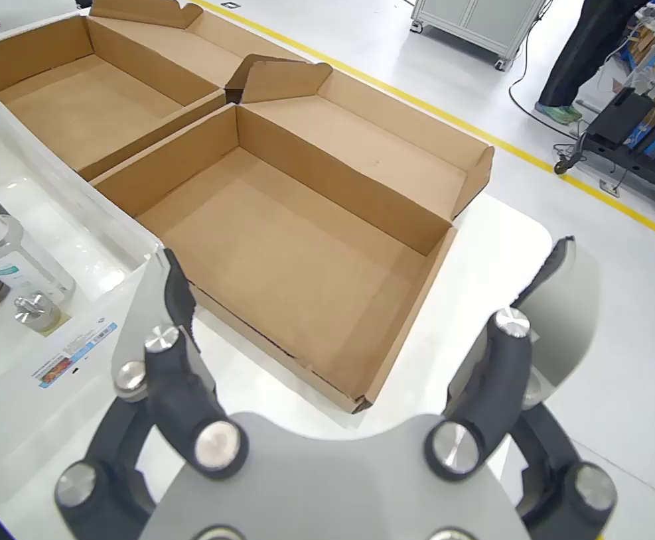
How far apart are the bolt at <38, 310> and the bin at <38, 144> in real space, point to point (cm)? 15.2
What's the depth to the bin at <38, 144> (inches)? 11.2
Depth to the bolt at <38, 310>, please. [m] 0.267
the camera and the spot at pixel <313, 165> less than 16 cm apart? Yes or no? no
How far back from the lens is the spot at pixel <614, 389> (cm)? 96.5
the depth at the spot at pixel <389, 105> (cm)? 51.1
